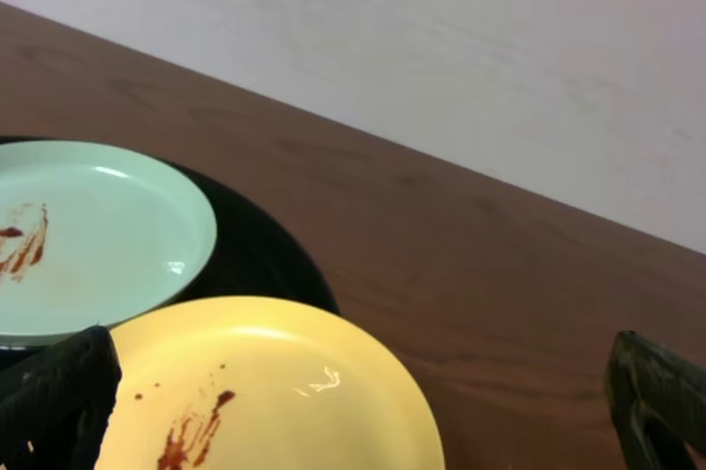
<question>How far in the gripper's pointing direction does the yellow plate at column 284, row 409 lie beyond the fingertips? Reply in plain English.</question>
<answer>About 10.2 cm along the axis.</answer>
<question>Left or right of the claw is the yellow plate at column 284, row 409? Reply in plain English.</question>
<answer>I'd say left.</answer>
<question>In this image, is the back mint plate at column 39, row 231 less than 12 cm from the tips of the fingers? Return a boolean.</question>
<answer>false</answer>
